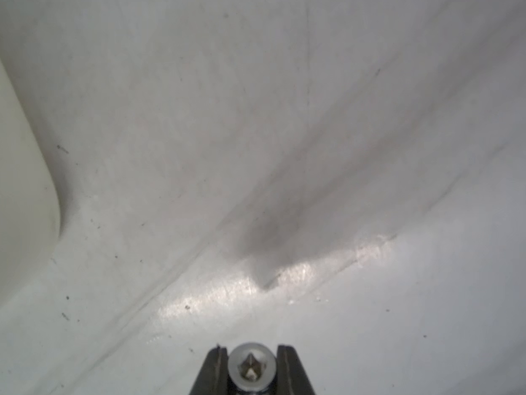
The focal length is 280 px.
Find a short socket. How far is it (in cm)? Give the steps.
Pixel: (253, 362)
Edge pixels: (229, 389), (275, 389)
Size in the image = 275 - 229 = 46 px
Real size ≈ 1.2 cm
Depth = focal length * real size / size in the image = 280 * 1.2 / 46 = 7.3 cm
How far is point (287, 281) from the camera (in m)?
0.12
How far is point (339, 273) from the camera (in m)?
0.12
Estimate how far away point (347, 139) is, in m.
0.10
